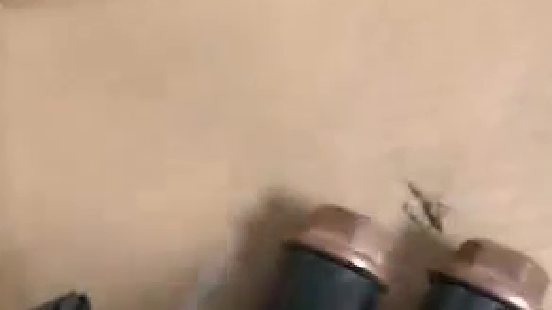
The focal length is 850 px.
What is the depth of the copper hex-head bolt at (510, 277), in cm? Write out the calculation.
Actual span ≈ 1.6 cm
Endpoints: (457, 250), (544, 295)
Span in the image = √((544 − 457)² + (295 − 250)²) = 98 px
Distance = focal length × actual span ÷ span in the image = 850 × 1.6 ÷ 98 = 13.9 cm
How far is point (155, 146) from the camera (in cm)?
16.9
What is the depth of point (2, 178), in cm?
16.7
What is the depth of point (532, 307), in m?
0.14
